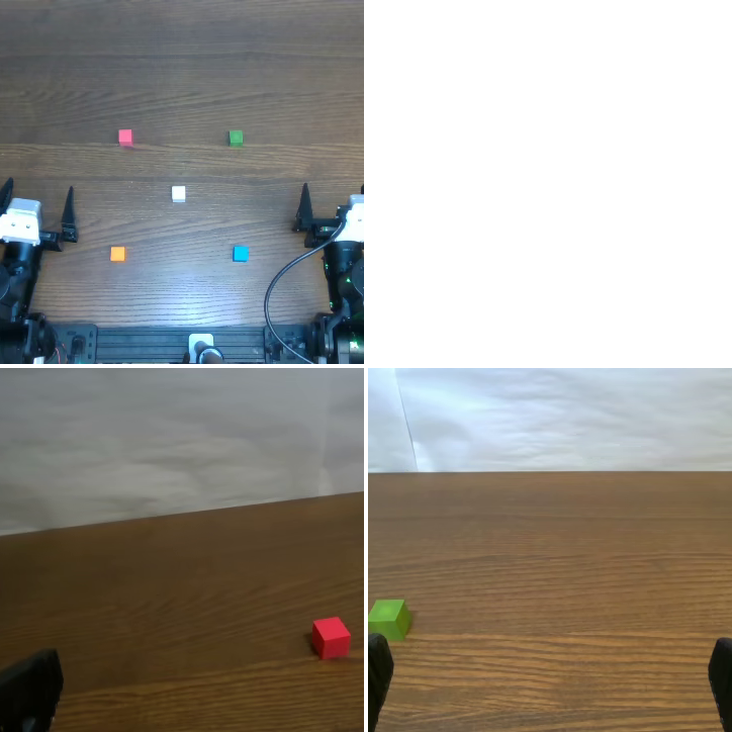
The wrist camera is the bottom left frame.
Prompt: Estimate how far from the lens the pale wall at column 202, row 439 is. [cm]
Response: From where the picture was taken, the pale wall at column 202, row 439 is about 58.3 centimetres away.

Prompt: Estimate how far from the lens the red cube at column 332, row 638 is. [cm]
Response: From where the picture was taken, the red cube at column 332, row 638 is about 28.8 centimetres away.

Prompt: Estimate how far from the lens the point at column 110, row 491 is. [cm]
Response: From where the picture was taken, the point at column 110, row 491 is about 63.1 centimetres away.

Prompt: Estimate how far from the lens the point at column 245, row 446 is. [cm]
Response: From where the picture was taken, the point at column 245, row 446 is about 58.8 centimetres away.

